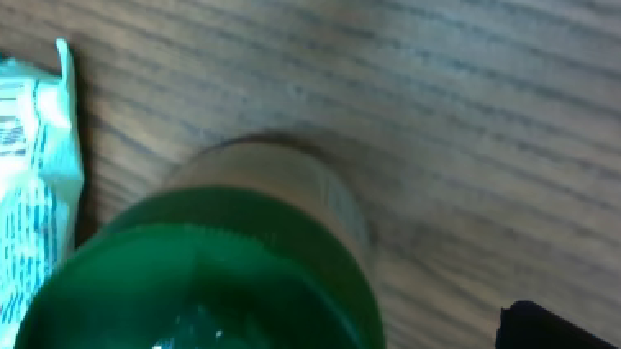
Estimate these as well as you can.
**Question:** Would shifting the gripper slightly rightward, as seen by the camera, bring it nearer to the barcode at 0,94?
1: no
2: yes
**Answer:** 1

**Question:** If you walked around to the far side and faced the camera, would the barcode be on your left or right relative to the small bottle at 202,325?
1: right
2: left
**Answer:** 1

**Question:** Flicking between left and right images of a stereo camera here, which would appear to jump less: the small bottle at 202,325 or the barcode?
1: the small bottle
2: the barcode
**Answer:** 2

**Question:** Would it be incorrect to say the small bottle at 202,325 sits farther from the lens than the barcode?
1: no
2: yes
**Answer:** 2

